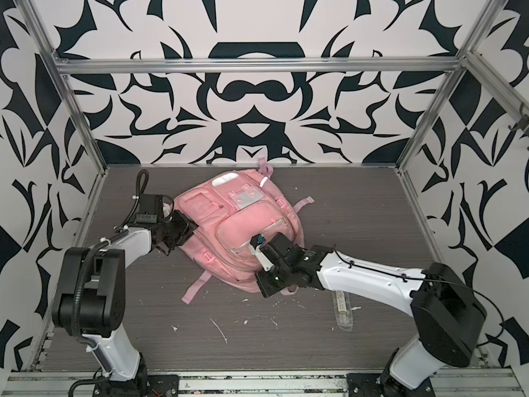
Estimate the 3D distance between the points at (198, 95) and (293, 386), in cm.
89.3
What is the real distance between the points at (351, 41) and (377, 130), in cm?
37.1
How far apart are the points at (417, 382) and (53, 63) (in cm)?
120.2
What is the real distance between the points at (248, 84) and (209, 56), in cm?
15.2
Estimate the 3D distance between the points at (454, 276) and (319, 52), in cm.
73.2
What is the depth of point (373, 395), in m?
0.747
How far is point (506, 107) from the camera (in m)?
0.772
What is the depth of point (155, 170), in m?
1.255
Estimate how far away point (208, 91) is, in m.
1.051
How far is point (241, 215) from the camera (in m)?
0.982
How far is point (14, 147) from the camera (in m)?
0.806
